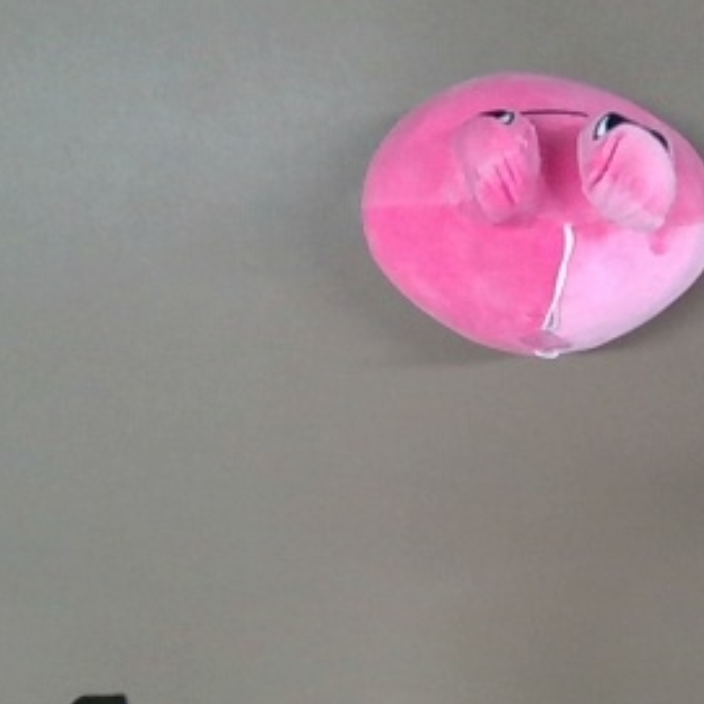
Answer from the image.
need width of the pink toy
18.9 cm

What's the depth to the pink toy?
49.5 cm

